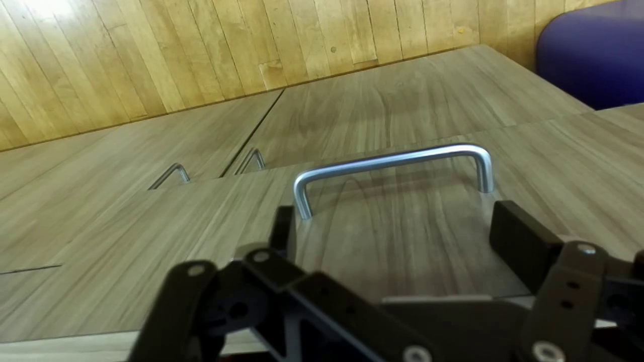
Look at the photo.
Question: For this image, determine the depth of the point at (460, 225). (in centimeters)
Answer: 18.0 centimeters

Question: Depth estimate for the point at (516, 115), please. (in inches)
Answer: 16.5 inches

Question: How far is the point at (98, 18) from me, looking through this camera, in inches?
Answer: 35.4 inches

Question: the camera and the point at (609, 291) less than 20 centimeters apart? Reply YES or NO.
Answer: YES

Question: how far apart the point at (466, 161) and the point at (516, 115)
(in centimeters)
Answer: 23.5 centimeters

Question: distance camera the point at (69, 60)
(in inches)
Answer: 37.7 inches

